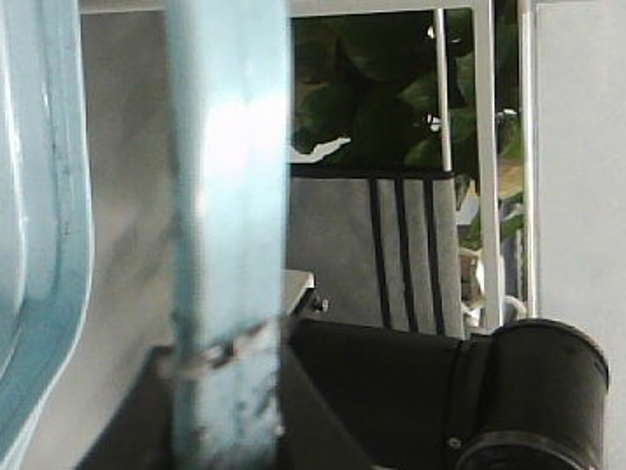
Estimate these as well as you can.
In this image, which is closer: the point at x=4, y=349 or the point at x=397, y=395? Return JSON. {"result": "point at x=4, y=349"}
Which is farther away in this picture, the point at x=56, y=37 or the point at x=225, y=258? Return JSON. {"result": "point at x=56, y=37"}
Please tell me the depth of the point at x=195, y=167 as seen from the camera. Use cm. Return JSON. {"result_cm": 8.4}
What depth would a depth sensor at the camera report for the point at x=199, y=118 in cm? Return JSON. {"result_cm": 8.3}
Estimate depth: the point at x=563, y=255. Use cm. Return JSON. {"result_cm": 102.6}
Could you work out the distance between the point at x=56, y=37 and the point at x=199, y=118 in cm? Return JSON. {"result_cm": 22.1}
